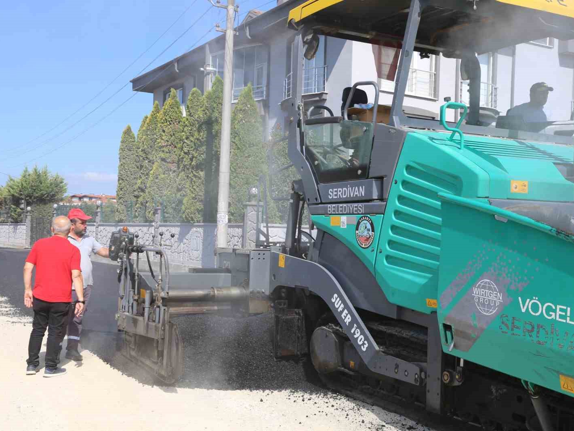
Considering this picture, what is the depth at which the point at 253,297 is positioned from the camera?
5922mm

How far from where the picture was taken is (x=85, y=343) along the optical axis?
774cm

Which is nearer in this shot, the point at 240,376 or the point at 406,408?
the point at 406,408

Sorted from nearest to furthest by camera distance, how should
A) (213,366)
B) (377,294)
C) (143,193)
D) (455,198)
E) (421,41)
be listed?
(455,198) < (377,294) < (421,41) < (213,366) < (143,193)

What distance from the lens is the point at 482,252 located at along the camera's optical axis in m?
3.43

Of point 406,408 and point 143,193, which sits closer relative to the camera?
point 406,408

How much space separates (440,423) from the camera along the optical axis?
4.55m

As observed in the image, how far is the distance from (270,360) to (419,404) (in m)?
2.20

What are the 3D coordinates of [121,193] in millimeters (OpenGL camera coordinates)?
(-7686, 1006, -28954)

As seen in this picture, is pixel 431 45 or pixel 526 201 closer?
pixel 526 201

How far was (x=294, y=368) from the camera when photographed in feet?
20.7

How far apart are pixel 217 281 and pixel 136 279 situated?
2.73 feet

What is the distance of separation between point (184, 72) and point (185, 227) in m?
10.7

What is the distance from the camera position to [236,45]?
24.2 m

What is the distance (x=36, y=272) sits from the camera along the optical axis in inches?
248

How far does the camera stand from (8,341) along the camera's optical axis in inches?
300

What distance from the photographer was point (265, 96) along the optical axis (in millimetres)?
23011

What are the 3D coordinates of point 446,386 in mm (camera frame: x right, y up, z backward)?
(1028, -1096, -3972)

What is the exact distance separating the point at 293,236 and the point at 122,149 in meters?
24.2

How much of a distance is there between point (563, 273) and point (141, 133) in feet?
83.3

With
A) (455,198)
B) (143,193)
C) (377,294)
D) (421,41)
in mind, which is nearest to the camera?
(455,198)

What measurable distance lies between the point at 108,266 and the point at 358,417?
697 inches

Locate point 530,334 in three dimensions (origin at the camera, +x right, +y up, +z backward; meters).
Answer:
(1.26, -0.61, -3.18)
